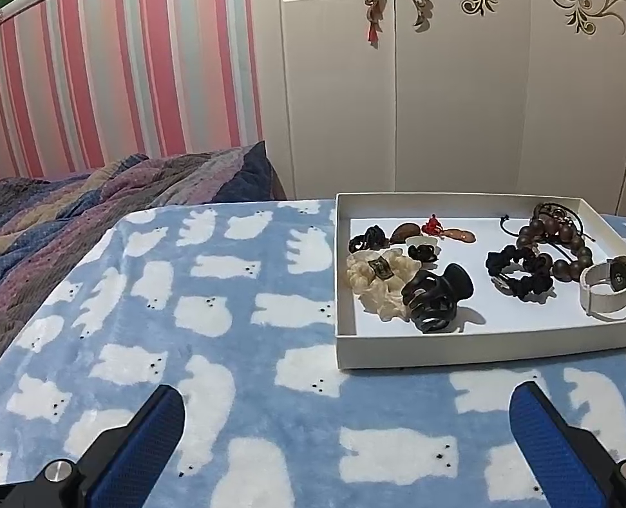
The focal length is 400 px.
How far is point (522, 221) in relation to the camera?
1.504ft

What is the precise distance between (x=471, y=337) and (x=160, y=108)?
6.285 ft

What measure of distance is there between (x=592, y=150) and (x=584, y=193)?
0.508ft

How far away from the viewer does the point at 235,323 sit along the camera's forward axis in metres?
0.338

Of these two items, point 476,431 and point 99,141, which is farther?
point 99,141

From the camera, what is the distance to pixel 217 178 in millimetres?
1251

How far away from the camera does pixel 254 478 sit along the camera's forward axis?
0.215m

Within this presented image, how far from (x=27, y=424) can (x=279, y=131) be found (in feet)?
3.515

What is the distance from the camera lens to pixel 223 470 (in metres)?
0.220

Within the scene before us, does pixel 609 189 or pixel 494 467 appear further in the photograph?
pixel 609 189

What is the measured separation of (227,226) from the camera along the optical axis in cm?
48.5

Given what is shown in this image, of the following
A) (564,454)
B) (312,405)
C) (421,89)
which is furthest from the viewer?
(421,89)

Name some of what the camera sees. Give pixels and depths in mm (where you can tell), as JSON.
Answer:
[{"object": "white tray", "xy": [505, 346], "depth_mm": 264}, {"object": "bead bracelet", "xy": [561, 242]}, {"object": "blue blanket", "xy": [243, 382], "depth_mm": 282}, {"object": "black clip", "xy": [434, 295], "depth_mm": 301}, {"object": "watch", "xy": [608, 288]}]

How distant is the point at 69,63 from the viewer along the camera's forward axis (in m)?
1.672

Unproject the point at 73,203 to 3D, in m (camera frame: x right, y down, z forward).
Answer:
(-0.863, -0.192, 1.235)

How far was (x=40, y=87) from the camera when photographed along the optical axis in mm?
1746

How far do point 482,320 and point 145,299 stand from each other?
1.050ft

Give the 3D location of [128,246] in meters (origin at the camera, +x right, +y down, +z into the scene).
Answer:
(-0.233, -0.012, 0.465)
